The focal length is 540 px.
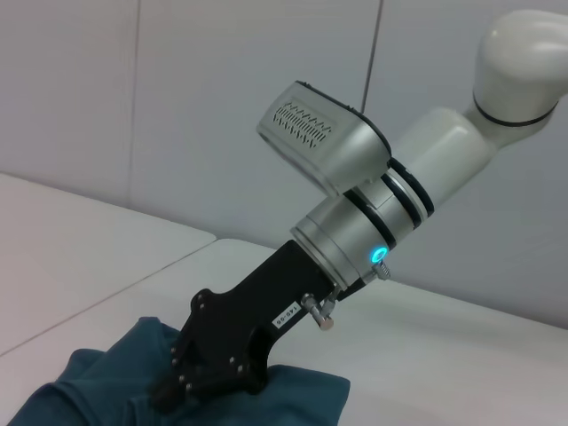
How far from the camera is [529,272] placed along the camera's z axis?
768 mm

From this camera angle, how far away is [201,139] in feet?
2.945

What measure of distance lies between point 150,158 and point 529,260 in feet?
2.036

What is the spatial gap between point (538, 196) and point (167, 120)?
58.2cm

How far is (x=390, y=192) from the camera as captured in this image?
384 millimetres

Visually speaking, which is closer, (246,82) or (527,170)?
(527,170)

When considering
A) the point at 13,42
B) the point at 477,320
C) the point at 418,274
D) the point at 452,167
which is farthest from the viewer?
the point at 13,42

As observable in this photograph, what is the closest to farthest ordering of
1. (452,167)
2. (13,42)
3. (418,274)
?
(452,167) → (418,274) → (13,42)

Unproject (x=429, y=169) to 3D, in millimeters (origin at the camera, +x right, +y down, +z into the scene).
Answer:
(108, -34, 386)

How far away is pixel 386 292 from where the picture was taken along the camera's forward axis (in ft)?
2.528

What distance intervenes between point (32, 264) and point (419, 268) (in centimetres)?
53.7

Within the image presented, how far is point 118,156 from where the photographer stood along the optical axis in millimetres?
959

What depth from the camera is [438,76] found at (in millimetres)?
755

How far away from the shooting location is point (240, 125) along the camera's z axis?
0.869 meters

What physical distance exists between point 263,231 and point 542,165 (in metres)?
0.423

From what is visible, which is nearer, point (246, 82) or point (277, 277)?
point (277, 277)

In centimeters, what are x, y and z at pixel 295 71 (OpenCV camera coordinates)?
(2.7, -22.0, 82.0)

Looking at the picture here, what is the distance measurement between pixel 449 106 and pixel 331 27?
0.670ft

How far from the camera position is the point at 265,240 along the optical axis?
2.933 ft

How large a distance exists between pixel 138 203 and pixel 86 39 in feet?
0.958

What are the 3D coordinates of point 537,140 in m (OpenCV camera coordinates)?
(0.347, -0.102, 0.731)

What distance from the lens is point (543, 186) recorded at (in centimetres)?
74.0

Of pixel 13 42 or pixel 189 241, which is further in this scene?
pixel 13 42
